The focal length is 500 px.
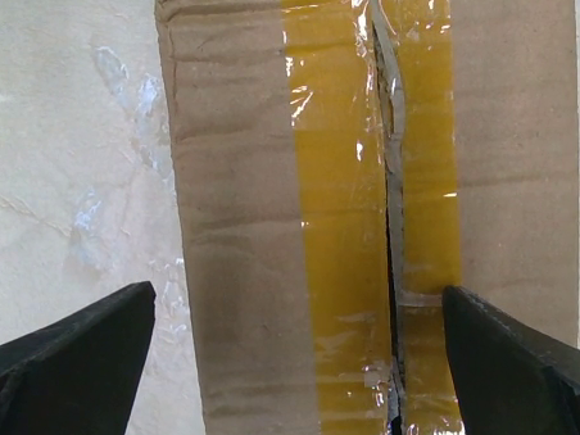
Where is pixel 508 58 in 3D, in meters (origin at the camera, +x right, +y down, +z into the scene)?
(0.057, -0.042, 0.126)

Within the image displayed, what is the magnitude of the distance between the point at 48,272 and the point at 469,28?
0.856 feet

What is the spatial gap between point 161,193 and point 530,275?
0.202m

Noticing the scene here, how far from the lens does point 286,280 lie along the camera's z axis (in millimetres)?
138

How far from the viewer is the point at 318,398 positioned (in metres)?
0.144

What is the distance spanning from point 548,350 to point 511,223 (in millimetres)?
50

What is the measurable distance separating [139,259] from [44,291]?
0.059 m

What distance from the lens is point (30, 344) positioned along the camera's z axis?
0.329 ft

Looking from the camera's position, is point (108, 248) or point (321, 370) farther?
point (108, 248)

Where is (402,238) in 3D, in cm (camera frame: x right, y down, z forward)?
(3.1, 0.6, 13.5)

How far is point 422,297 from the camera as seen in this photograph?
0.137 metres

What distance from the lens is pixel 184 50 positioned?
0.128 meters

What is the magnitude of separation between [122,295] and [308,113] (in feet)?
0.224

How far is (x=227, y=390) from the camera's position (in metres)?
0.146

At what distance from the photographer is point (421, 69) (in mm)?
127

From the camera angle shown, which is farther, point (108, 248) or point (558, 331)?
point (108, 248)

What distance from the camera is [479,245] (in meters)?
0.134

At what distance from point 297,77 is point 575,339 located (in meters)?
0.108

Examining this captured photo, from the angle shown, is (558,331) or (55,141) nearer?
(558,331)

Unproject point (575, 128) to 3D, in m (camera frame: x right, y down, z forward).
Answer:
(0.078, -0.024, 0.130)

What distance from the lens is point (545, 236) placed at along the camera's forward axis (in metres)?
0.134
